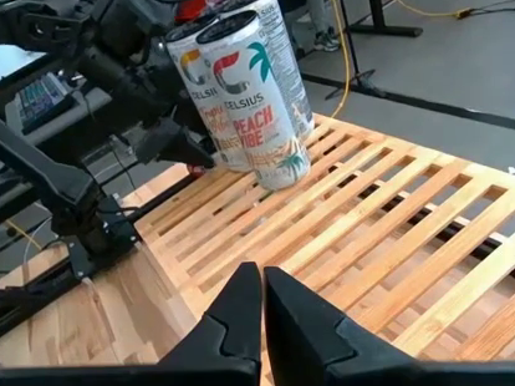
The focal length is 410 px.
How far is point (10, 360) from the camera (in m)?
0.63
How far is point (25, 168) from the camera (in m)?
0.60
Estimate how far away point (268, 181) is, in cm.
39.3
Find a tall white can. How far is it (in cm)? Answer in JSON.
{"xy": [192, 66], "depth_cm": 38.3}
